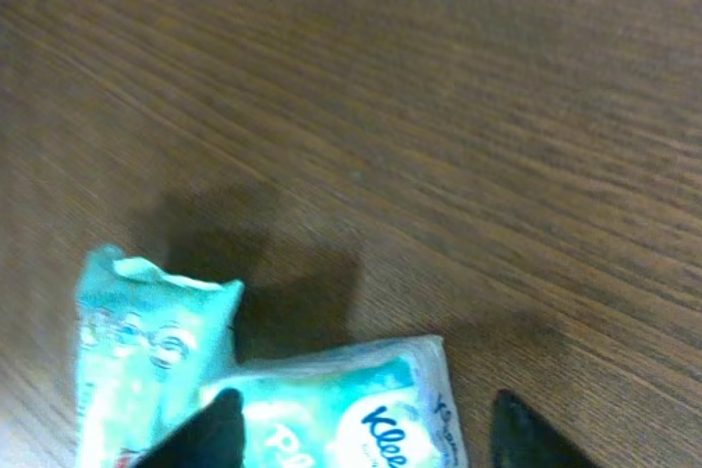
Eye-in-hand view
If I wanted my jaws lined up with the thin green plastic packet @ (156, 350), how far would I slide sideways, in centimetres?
6.5 cm left
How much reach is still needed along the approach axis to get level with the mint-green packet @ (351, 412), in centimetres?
~0.8 cm
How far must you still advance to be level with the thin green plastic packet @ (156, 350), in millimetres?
~44 mm
